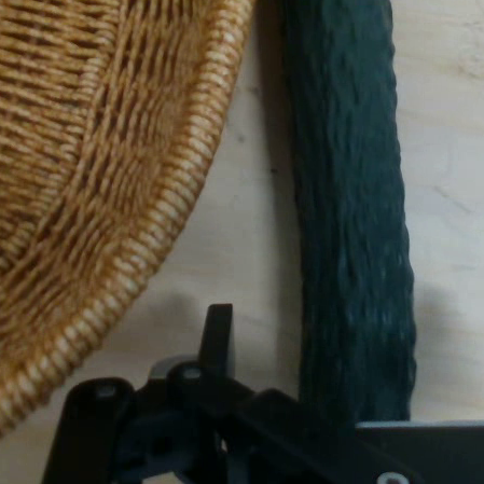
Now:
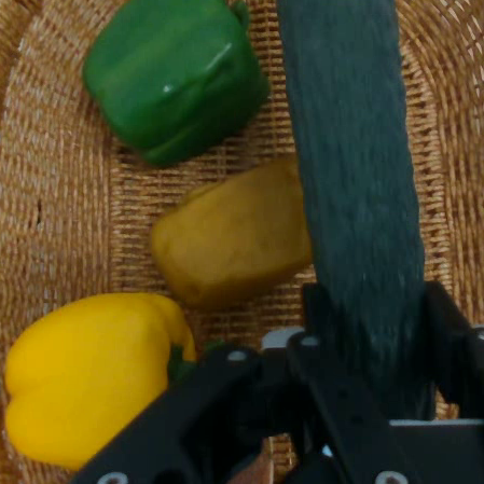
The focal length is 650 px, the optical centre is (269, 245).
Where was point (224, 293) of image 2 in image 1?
out of view
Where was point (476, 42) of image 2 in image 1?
out of view
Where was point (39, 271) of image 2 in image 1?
out of view
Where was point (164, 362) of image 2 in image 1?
out of view
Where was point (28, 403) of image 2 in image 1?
out of view
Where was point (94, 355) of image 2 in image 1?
out of view
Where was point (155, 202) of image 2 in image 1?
out of view
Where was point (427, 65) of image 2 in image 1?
out of view
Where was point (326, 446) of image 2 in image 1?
on the gripper
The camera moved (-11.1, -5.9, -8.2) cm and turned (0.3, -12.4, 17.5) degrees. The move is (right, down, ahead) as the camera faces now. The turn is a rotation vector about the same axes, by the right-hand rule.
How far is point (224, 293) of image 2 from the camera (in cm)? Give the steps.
In image 1: out of view, so can't triangulate
Depth: about 29.9 cm
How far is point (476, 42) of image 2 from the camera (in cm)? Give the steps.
In image 1: out of view, so can't triangulate
Depth: about 31.3 cm
